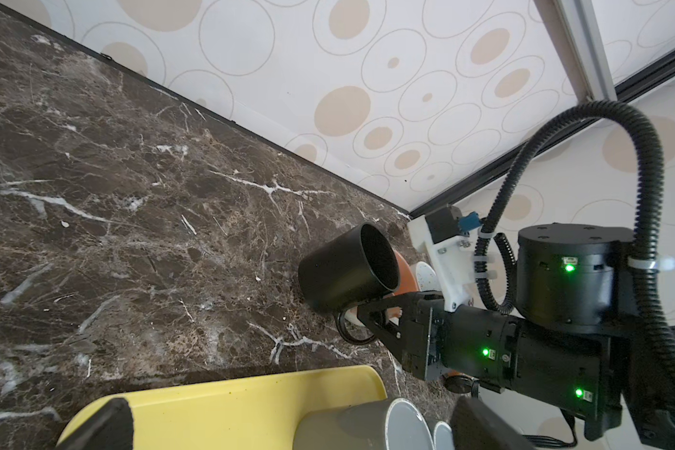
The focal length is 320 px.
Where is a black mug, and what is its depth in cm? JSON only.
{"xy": [341, 273], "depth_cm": 36.8}
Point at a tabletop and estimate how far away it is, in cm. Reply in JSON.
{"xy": [37, 171], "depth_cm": 29.0}
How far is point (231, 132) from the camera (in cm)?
50.3
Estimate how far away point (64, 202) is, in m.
0.29
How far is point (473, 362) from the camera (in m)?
0.27
